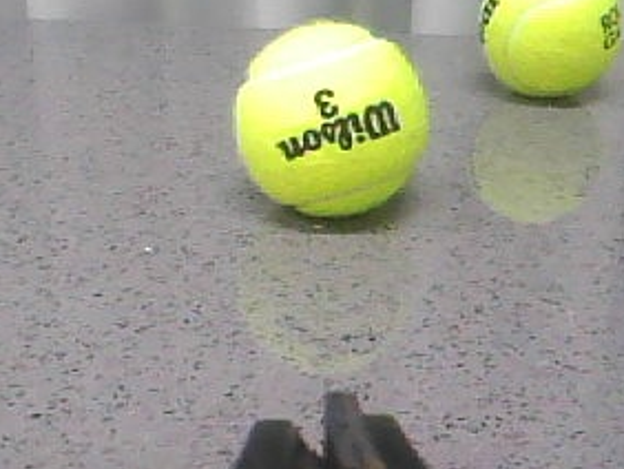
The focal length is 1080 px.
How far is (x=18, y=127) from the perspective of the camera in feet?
1.583

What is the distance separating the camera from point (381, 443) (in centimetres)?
10.8

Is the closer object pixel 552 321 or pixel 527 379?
pixel 527 379

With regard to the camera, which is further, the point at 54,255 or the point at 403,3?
the point at 403,3

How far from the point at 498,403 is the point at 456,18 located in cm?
40.2

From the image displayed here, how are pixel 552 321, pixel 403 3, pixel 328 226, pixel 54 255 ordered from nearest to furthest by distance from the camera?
pixel 552 321 < pixel 54 255 < pixel 328 226 < pixel 403 3

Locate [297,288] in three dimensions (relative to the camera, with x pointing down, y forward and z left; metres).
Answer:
(0.017, 0.342, 0.005)

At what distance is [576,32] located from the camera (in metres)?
0.494

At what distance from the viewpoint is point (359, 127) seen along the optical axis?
359 mm

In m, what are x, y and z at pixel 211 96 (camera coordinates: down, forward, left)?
(-0.067, 0.529, 0.049)

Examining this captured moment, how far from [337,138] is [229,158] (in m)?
0.099

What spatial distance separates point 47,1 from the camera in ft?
2.172

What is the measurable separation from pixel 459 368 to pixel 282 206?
12.4cm

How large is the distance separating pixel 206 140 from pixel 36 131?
7.6cm

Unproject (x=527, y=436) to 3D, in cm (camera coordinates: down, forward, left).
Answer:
(5.0, 27.0, -5.4)

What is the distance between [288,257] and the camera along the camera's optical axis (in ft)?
1.192

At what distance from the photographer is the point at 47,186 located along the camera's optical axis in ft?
1.370

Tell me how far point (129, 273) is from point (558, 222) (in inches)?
6.14

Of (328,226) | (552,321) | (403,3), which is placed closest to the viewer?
(552,321)

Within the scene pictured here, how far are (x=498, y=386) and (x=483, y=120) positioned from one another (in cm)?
23.0

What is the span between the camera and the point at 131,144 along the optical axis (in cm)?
46.4

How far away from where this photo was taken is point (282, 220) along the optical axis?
0.392 metres
